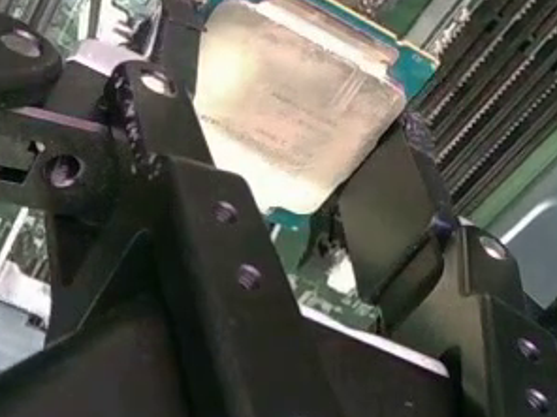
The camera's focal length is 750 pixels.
**Question:** Depth reading at the cpu @ (300, 89)?
(A) 142 mm
(B) 304 mm
(C) 66 mm
(D) 31 mm
**Answer:** (A)

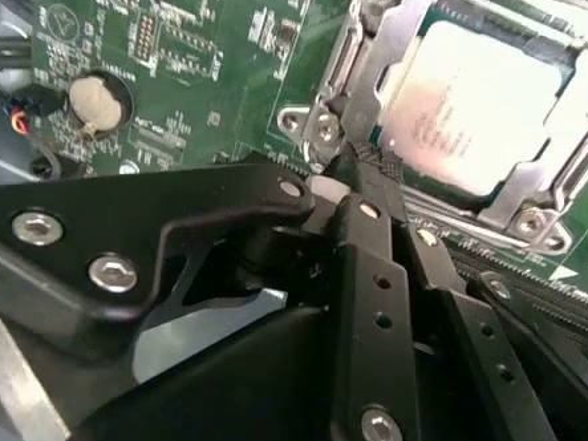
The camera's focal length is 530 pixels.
**Question:** Depth reading at the coin battery @ (100, 101)?
(A) 97 mm
(B) 184 mm
(C) 349 mm
(D) 664 mm
**Answer:** (B)

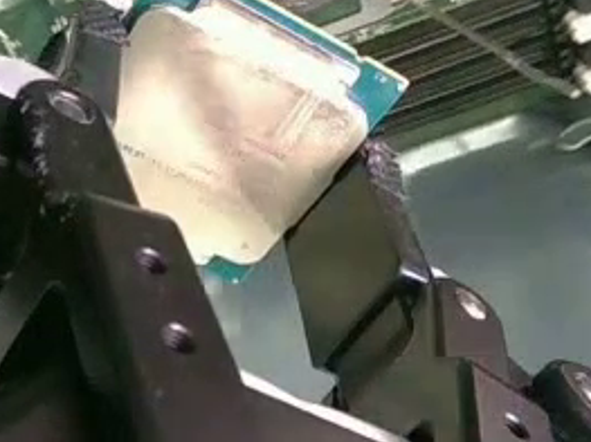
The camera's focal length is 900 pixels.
**Question:** Depth reading at the cpu @ (239, 113)?
(A) 88 mm
(B) 231 mm
(C) 143 mm
**Answer:** (C)

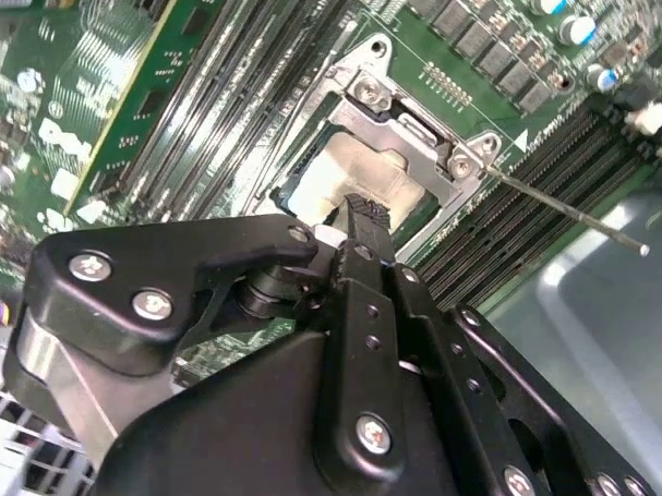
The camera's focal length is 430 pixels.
**Question:** Depth reading at point (305, 319)?
(A) 359 mm
(B) 110 mm
(C) 199 mm
(D) 649 mm
**Answer:** (B)

